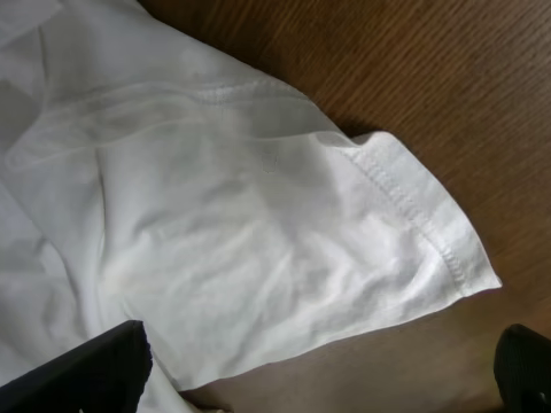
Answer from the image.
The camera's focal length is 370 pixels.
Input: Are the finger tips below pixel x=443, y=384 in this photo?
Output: No.
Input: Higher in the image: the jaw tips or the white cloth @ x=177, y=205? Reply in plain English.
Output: In the image, the white cloth @ x=177, y=205 appears higher than the jaw tips.
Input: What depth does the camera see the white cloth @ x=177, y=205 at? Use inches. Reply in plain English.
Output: The depth is 7.2 inches.
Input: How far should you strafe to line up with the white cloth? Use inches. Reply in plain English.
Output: It comes to 2.8 inches to the left.
